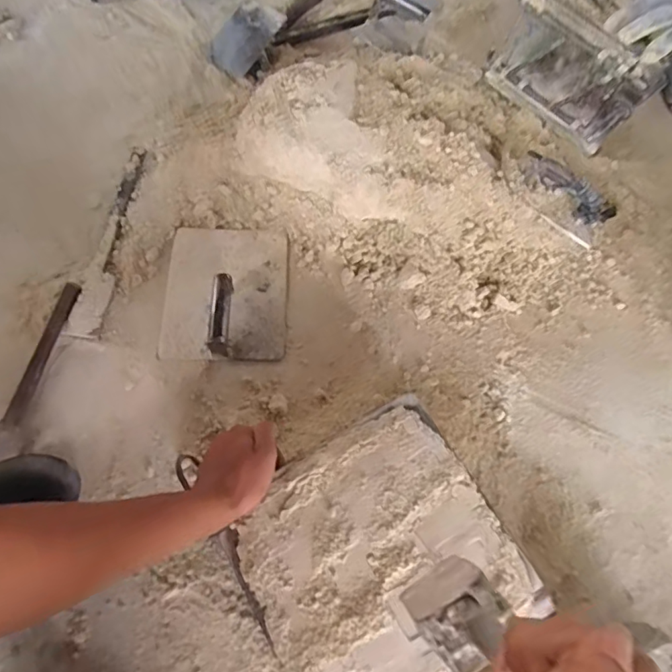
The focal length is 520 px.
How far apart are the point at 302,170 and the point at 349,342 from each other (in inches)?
10.01

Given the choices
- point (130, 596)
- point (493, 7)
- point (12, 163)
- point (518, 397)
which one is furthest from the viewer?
point (493, 7)

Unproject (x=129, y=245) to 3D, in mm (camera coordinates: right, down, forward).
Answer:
(-295, -129, 731)

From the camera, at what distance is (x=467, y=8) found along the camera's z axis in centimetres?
97.9

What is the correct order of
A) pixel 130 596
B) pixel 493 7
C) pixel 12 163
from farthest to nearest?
pixel 493 7
pixel 12 163
pixel 130 596

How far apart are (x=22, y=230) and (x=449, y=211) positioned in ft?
2.036

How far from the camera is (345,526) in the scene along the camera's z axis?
500 millimetres

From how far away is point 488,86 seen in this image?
0.912 m

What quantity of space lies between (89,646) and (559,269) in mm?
775

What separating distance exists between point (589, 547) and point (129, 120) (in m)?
0.883

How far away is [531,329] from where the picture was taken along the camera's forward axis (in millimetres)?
744

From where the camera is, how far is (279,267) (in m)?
0.742

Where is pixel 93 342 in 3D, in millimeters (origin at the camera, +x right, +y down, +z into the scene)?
(-320, 8, 676)

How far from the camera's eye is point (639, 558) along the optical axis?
0.624m

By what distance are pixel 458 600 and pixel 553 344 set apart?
48.6cm

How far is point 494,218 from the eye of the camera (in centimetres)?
74.7

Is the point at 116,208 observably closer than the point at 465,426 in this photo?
No

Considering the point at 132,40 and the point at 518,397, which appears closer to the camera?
the point at 518,397

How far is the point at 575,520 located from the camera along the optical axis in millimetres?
636

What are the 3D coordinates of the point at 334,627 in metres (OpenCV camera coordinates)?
(-0.002, 0.258, 0.471)

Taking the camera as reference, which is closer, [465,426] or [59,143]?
[465,426]

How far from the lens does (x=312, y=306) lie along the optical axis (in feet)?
2.355

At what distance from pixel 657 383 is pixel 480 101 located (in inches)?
19.92
